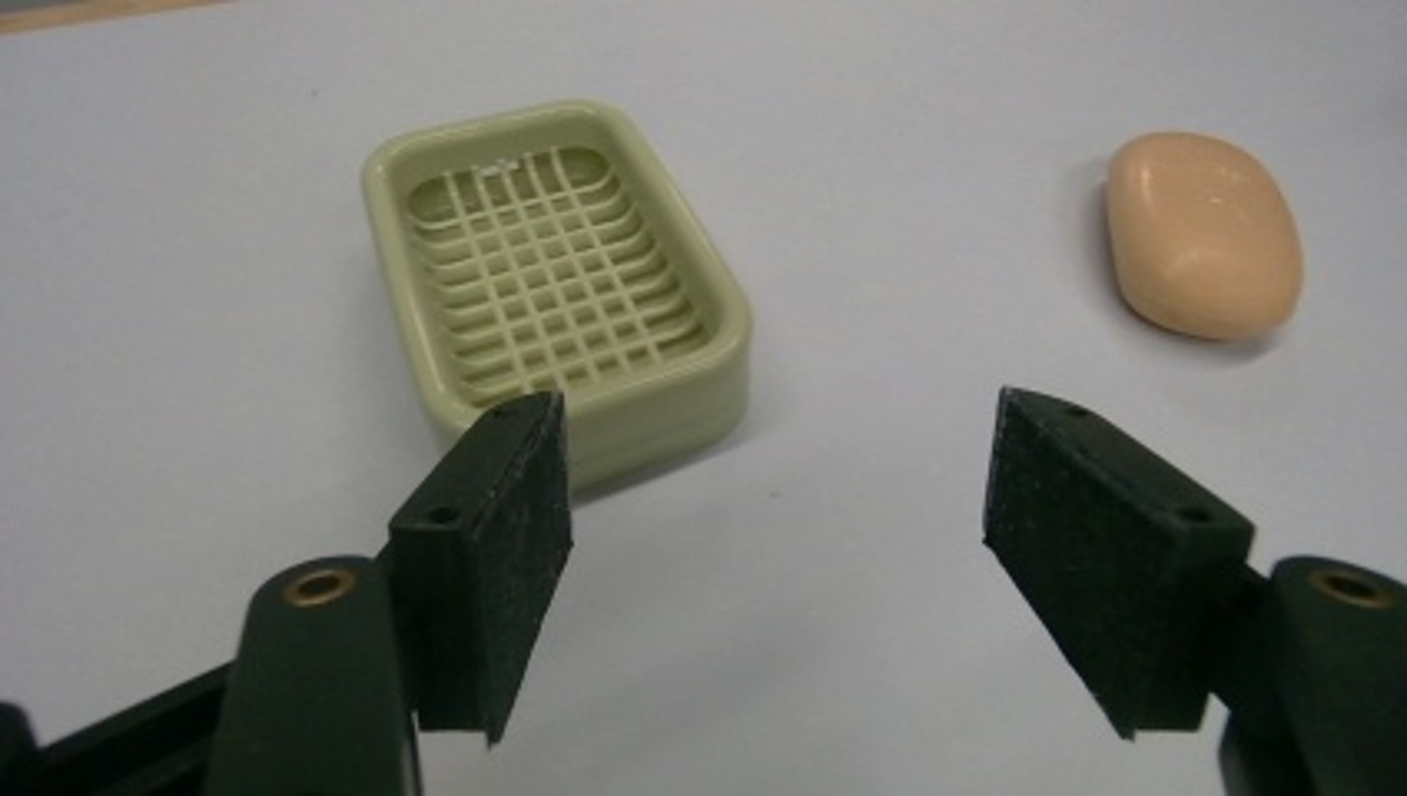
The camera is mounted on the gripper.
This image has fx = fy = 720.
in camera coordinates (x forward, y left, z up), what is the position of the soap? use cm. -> [22.5, -15.7, 5.3]
